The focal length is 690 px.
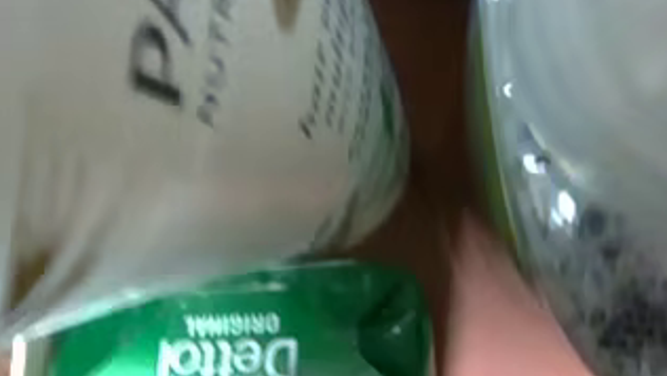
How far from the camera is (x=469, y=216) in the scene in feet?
0.580

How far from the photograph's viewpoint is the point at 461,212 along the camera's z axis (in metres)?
0.177

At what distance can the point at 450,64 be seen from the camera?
0.181 metres

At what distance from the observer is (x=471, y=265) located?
0.175m

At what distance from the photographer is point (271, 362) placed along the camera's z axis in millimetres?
97

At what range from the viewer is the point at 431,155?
0.180 m

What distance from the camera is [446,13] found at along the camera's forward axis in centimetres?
18.3

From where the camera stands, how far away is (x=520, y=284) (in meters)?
0.173
